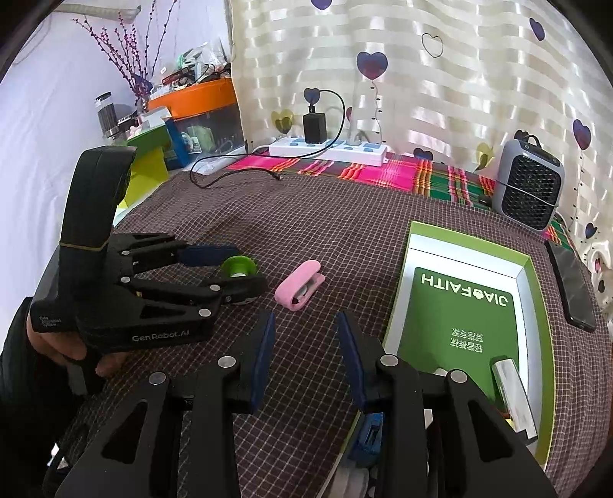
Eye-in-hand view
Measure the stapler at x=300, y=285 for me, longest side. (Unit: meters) 0.046
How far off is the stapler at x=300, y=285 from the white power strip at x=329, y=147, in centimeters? 36.1
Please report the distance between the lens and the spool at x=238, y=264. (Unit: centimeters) 20.8
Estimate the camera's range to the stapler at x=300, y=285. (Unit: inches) 7.4
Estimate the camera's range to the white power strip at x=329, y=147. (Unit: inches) 17.6
